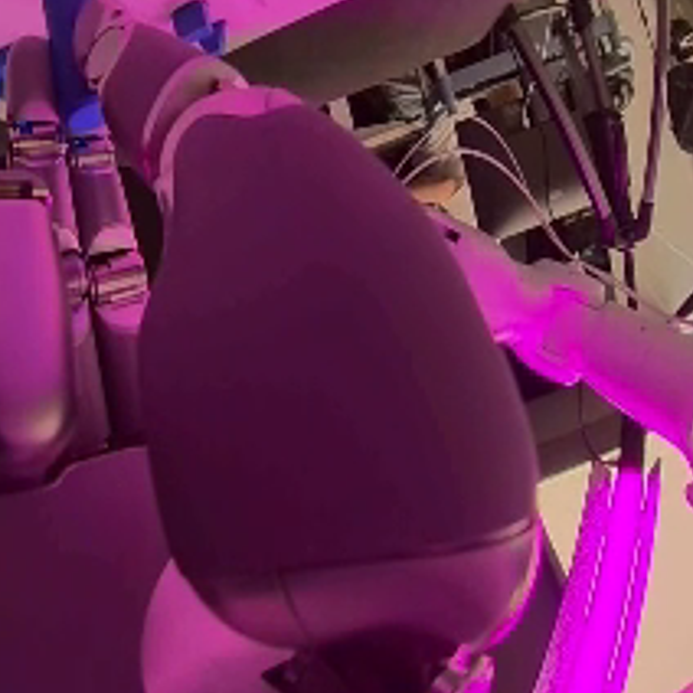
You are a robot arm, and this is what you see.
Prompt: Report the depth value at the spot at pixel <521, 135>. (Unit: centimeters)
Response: 142.9 centimeters.

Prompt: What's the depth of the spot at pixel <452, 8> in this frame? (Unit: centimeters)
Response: 44.6 centimeters.

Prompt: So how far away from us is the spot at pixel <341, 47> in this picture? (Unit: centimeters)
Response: 42.9 centimeters.

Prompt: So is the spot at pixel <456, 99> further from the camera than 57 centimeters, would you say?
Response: Yes.

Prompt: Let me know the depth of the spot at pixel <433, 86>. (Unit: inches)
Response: 54.9 inches.

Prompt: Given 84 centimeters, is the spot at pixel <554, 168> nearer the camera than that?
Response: No.

